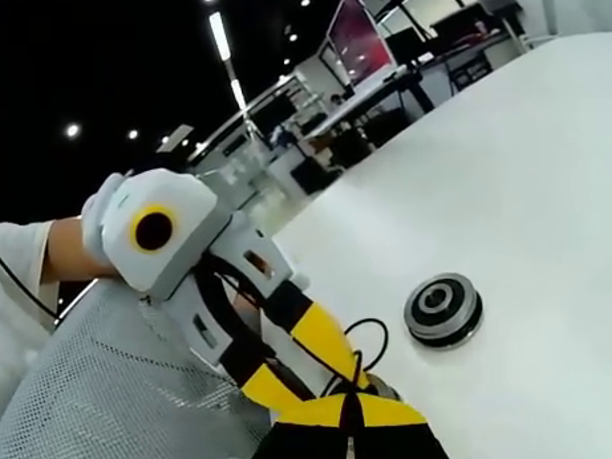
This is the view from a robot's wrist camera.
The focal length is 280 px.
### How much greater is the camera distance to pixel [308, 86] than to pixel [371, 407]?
Pixel [308, 86] is farther by 4.131 m.

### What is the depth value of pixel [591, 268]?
0.088 m from the camera.

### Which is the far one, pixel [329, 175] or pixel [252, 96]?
My answer is pixel [252, 96].

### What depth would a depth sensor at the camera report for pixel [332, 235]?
That's 0.343 m.

